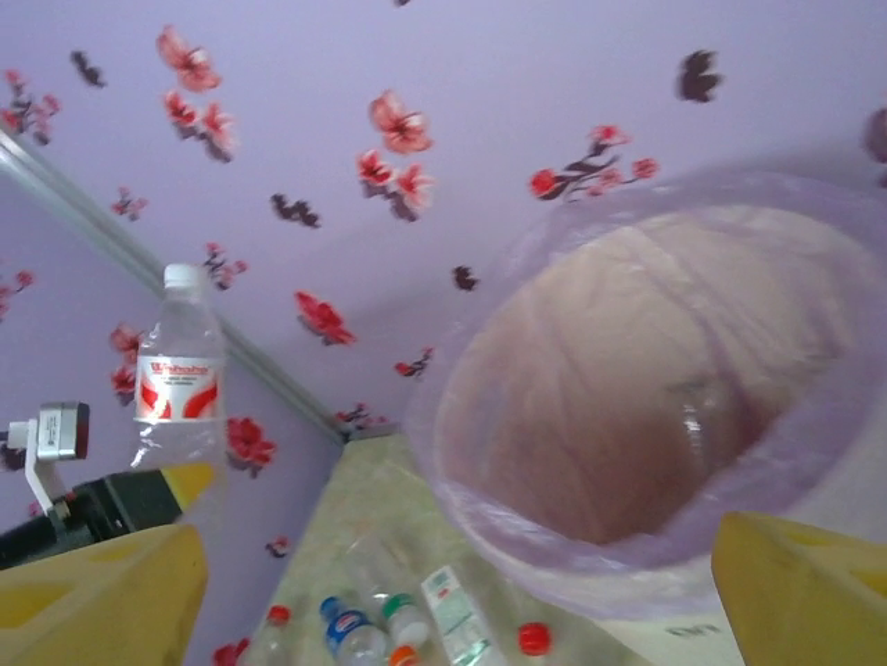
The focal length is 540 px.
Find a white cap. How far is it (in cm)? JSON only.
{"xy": [186, 276], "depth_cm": 41.9}
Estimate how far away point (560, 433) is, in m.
0.454
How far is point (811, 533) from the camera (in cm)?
8.1
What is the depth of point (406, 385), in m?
0.885
